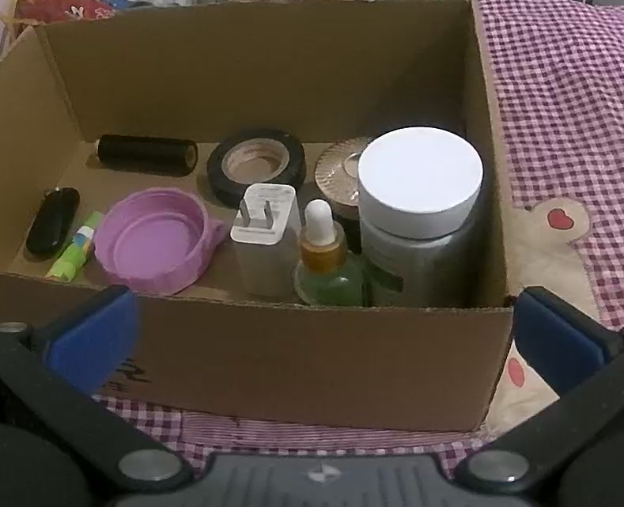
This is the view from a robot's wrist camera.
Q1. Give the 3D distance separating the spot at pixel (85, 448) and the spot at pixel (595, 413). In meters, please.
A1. 0.06

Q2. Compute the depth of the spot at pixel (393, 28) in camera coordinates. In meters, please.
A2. 0.33

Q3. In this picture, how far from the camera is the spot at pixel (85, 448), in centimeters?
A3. 6

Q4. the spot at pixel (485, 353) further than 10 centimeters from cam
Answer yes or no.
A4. Yes

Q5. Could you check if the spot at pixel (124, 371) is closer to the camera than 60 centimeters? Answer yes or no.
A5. Yes

